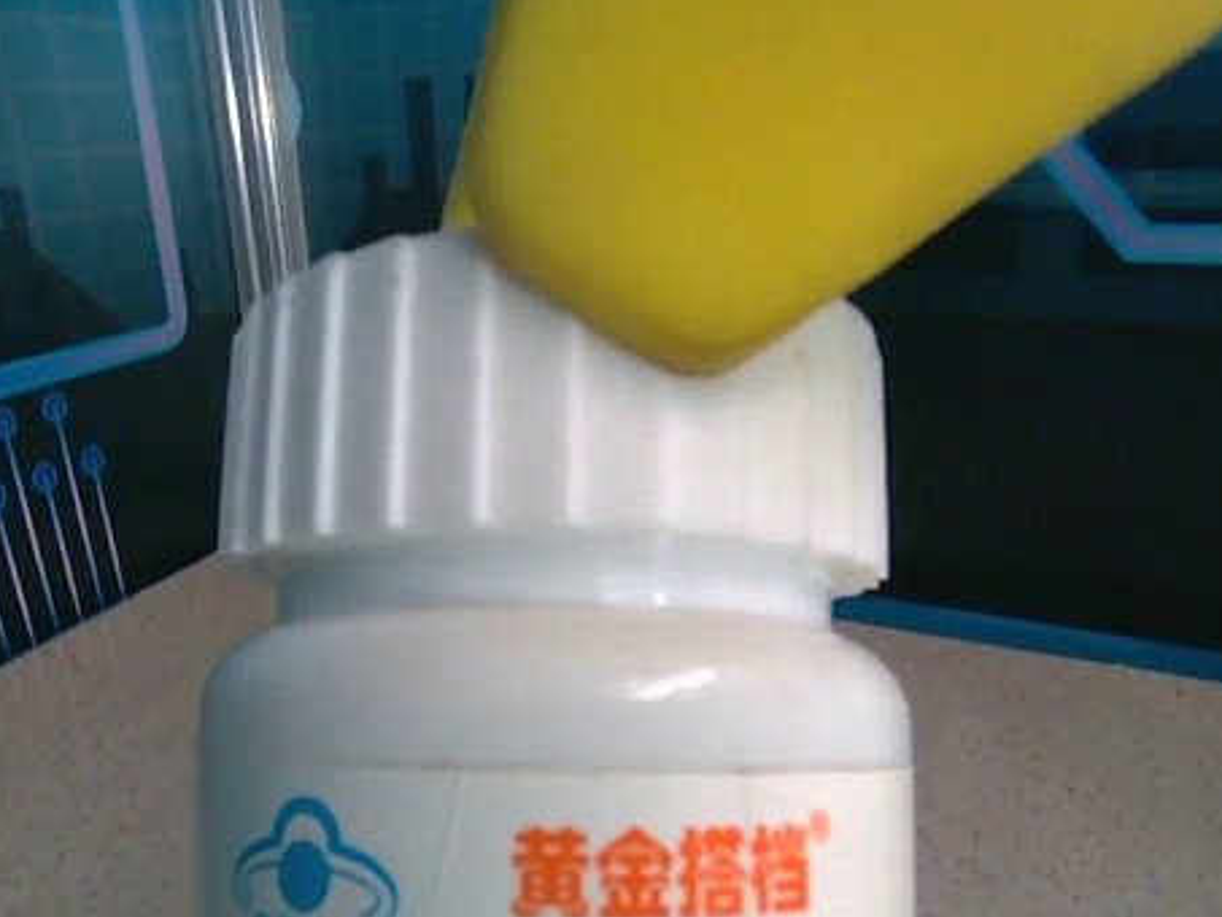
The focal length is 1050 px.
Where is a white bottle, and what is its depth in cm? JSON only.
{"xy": [554, 834], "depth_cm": 4.6}
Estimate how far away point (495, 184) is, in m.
0.04
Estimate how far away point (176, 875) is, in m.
0.43
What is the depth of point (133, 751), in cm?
51.2
